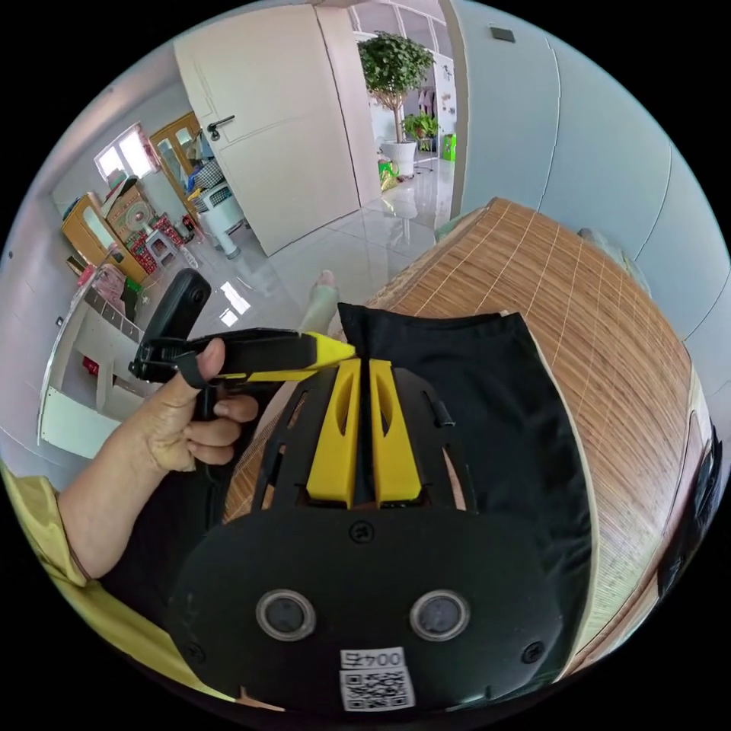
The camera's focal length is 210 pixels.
- What's the range from the camera to the spot at 467,375 (centimeters)? Digits only.
= 22.6
- The spot at 300,266 — depth (centimeters)? Digits only.
= 121.8
- is the spot at 546,418 more distant from the lens than the spot at 215,439
Return a boolean.
= true
- Estimate how far from the lens the spot at 212,215 is. I need it in centimeters. Digits only.
= 107.1
- Measure the straight-line distance from the spot at 215,439 to the spot at 467,375. I need it in centimeters. Digits only.
= 25.1
- Is the spot at 212,320 more in the foreground than the spot at 547,451? Return a boolean.
= false
